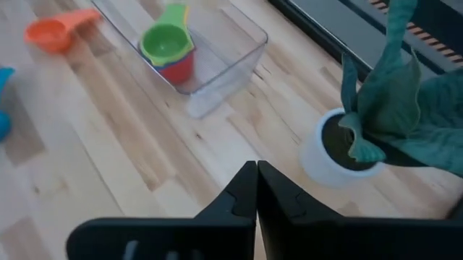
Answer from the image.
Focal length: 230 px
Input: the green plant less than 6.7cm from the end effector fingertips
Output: No.
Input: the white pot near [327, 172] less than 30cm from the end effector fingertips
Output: Yes.
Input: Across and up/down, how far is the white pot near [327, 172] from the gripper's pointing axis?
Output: Right by 11.0cm, down by 10.3cm.
